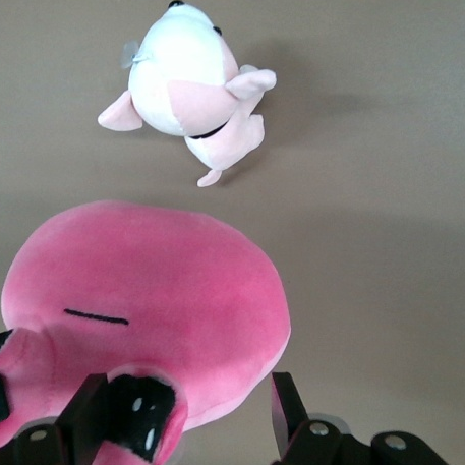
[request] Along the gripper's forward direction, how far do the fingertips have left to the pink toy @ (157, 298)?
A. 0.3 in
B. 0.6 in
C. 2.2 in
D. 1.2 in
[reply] C.
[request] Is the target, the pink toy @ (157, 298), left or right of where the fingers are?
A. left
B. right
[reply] A.
